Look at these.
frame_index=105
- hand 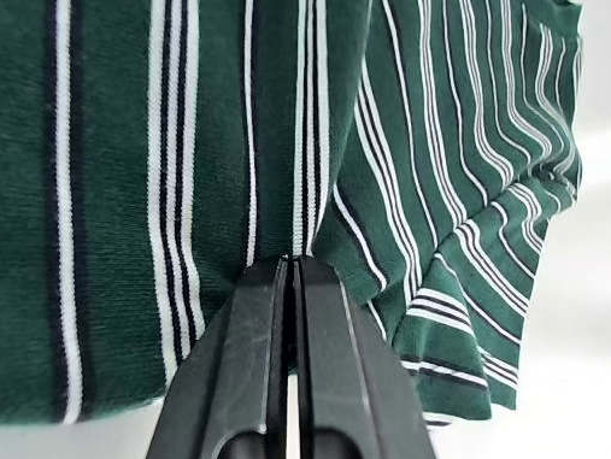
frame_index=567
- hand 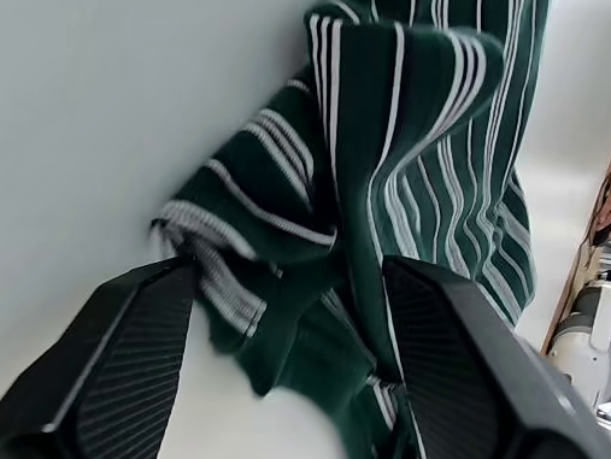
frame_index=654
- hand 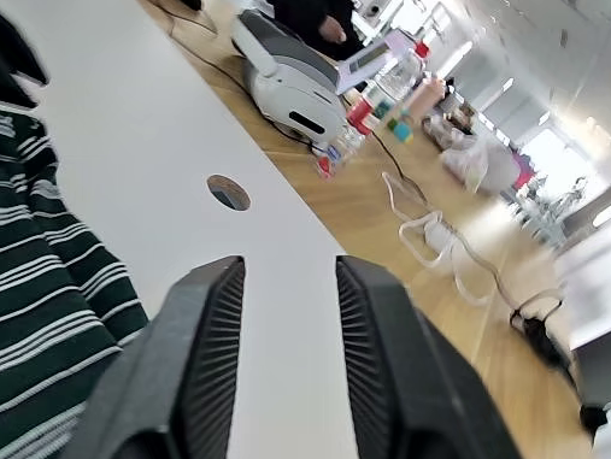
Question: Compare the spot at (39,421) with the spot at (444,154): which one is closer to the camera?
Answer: the spot at (39,421)

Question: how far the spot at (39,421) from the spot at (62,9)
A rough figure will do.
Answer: 45 cm

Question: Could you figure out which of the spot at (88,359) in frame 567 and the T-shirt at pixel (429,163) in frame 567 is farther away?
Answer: the T-shirt at pixel (429,163) in frame 567

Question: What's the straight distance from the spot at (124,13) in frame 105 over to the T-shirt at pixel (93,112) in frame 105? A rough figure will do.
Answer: 2 cm

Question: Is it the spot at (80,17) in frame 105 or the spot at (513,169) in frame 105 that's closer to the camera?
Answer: the spot at (80,17) in frame 105

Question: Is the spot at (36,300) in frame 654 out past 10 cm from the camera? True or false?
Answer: true

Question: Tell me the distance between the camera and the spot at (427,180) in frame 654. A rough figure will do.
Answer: 100 cm

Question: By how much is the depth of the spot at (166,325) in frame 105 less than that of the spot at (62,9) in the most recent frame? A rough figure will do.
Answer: 33 cm

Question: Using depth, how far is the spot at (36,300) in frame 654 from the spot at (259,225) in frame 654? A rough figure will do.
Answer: 21 cm

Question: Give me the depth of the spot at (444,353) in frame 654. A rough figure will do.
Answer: 6 cm

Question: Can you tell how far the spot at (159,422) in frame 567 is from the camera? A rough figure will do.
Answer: 8 cm

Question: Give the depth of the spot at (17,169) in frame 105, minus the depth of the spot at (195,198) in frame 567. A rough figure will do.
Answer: -3 cm

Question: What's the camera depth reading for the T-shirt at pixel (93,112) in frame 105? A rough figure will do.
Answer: 7 cm

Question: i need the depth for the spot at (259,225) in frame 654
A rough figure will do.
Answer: 37 cm

